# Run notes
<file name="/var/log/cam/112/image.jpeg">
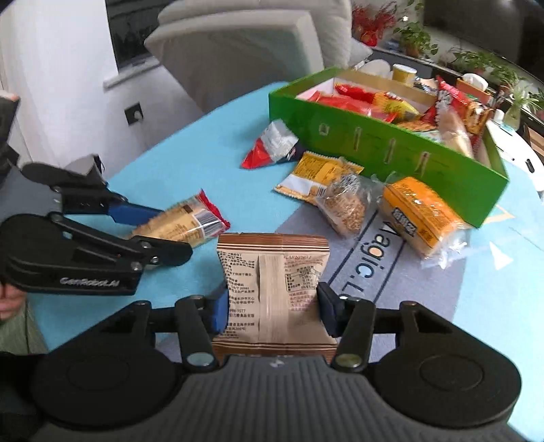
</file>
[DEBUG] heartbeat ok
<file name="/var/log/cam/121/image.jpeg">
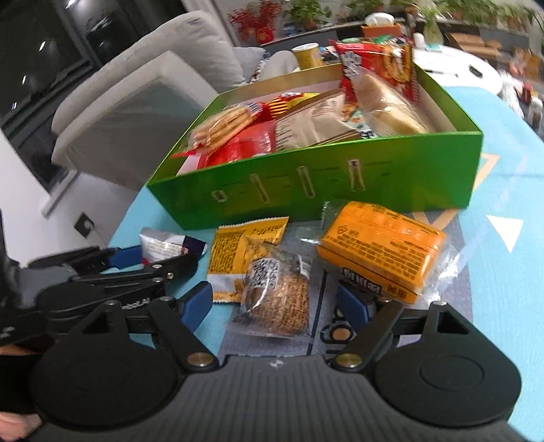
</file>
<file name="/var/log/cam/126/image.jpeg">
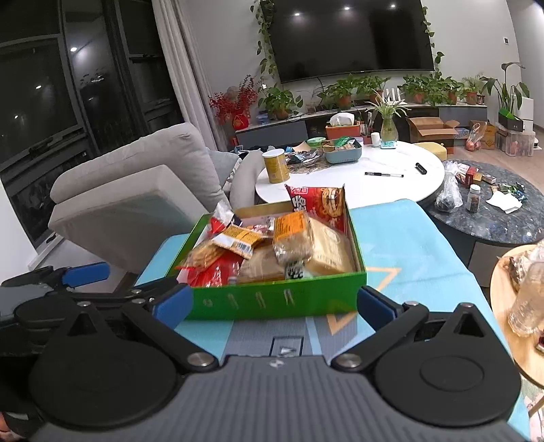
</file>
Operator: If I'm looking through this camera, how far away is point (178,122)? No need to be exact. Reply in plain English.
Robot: The range from the camera to point (178,122) is 215 centimeters.
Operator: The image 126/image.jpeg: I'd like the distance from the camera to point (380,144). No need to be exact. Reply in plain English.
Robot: The estimated depth of point (380,144) from the camera is 107 centimeters.
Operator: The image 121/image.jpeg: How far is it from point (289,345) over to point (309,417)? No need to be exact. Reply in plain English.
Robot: The straight-line distance between point (289,345) and point (309,417) is 12 centimeters.
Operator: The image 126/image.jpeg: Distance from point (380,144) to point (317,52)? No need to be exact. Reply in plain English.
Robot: The 3D distance between point (317,52) and point (380,144) comes to 154 centimeters.
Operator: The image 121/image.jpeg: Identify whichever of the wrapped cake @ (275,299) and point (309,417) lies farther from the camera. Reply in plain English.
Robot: Of the wrapped cake @ (275,299) and point (309,417), the one sitting further away is the wrapped cake @ (275,299).
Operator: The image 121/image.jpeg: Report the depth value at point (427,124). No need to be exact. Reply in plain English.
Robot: Measured from the camera, point (427,124) is 19 centimeters away.
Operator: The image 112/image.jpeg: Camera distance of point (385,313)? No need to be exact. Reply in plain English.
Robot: Looking through the camera, point (385,313) is about 8 centimeters away.
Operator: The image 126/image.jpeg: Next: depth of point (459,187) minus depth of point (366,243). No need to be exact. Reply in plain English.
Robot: Point (459,187) sits deeper in the scene than point (366,243), by 36 centimeters.
